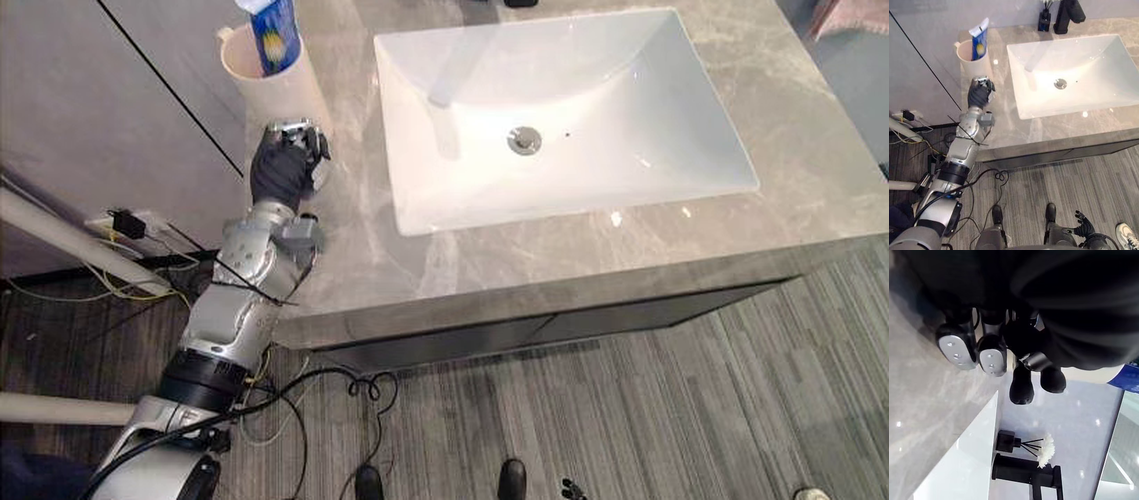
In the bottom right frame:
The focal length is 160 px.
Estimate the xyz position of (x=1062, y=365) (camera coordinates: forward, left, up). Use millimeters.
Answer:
(77, -24, 4)

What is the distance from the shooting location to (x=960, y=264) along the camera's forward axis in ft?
0.179

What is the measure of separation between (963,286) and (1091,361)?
5.8 centimetres

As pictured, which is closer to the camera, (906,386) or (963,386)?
(906,386)

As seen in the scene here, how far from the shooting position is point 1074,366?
0.072 metres

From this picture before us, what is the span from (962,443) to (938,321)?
21.1cm

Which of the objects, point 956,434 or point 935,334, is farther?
point 956,434

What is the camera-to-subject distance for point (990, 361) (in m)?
0.095

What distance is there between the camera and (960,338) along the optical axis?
0.083m

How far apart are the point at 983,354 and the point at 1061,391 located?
2.13 inches

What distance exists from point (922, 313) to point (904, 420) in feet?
0.174

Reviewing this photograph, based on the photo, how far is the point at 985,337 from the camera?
0.293ft

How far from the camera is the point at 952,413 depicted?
126 mm

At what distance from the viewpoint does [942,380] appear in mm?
104

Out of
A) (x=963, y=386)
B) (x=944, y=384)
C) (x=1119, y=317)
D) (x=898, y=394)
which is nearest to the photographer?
(x=1119, y=317)

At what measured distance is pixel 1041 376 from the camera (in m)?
0.102

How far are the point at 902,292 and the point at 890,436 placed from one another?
6.2cm

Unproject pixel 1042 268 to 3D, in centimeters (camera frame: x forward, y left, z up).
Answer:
(4.7, -0.8, 3.2)

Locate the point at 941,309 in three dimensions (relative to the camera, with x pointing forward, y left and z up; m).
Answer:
(0.077, 0.035, 0.032)

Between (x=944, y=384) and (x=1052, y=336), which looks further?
(x=944, y=384)

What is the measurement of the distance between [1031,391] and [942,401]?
2.44 inches

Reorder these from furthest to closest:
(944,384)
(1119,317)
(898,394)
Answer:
(944,384)
(898,394)
(1119,317)

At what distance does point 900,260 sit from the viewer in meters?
0.063
